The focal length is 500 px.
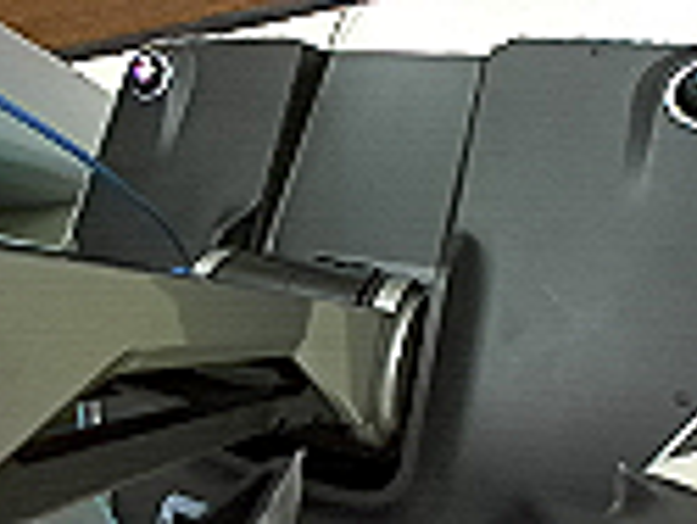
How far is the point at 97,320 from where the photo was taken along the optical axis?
0.524ft

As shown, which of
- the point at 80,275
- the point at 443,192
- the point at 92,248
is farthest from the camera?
the point at 92,248

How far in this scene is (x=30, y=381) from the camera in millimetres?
146

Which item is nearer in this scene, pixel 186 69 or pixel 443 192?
pixel 443 192

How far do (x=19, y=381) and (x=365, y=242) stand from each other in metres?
0.35

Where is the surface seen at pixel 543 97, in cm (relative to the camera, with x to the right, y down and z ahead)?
(16.6, -14.0, 41.7)

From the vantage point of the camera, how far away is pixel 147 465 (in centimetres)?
19.3

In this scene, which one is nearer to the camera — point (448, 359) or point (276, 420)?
point (276, 420)

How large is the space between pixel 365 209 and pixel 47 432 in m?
0.35

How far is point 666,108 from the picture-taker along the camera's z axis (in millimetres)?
379

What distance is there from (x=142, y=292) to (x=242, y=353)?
5.9cm

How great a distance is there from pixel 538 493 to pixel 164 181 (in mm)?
455

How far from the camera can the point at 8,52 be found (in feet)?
2.36

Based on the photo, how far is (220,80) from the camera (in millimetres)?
548

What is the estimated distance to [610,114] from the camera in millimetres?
396

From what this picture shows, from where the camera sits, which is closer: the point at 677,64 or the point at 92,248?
the point at 677,64

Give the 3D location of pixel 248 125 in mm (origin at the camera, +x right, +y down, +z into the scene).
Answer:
(-101, -139, 523)

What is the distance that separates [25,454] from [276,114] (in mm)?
411

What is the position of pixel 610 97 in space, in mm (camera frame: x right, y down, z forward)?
(216, -136, 398)

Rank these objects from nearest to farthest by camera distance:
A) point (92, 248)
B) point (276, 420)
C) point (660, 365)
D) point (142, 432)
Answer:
point (142, 432) → point (276, 420) → point (660, 365) → point (92, 248)

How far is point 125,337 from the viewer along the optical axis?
169mm

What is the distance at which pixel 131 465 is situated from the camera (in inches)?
7.30

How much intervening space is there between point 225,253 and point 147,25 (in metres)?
0.72
